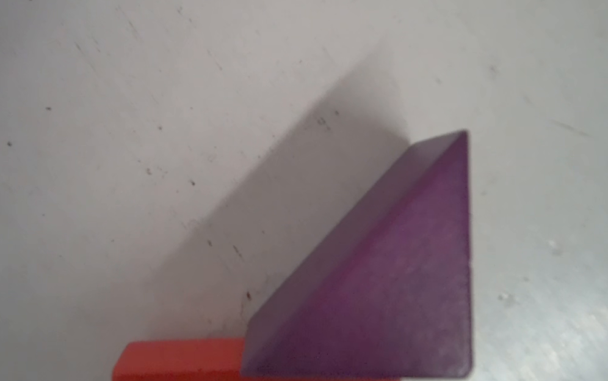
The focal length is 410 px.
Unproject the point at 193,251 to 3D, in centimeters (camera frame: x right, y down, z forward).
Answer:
(-2.7, 1.4, 9.7)

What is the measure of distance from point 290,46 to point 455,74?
0.04 metres

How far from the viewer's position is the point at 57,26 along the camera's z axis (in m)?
0.09

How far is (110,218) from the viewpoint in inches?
3.71

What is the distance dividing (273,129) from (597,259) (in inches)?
3.05

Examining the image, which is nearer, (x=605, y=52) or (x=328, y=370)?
(x=328, y=370)

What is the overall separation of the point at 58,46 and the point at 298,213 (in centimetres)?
7.1

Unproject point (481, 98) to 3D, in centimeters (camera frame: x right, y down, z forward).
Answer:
(3.9, -2.0, 10.2)

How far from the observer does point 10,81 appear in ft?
0.29

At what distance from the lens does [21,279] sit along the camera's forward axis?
9.2 centimetres

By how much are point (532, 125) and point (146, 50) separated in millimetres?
91

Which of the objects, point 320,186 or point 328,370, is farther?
point 320,186

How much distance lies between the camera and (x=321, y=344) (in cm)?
7.6

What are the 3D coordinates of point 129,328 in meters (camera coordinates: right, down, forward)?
(-0.043, 0.032, 0.096)

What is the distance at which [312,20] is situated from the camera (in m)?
0.10

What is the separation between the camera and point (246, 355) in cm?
8.0

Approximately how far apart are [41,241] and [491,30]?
0.12m

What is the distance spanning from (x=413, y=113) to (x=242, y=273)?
0.175 ft

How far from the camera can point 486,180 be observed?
0.10m

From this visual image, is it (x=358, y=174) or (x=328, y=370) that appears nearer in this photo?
(x=328, y=370)

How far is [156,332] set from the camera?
97mm
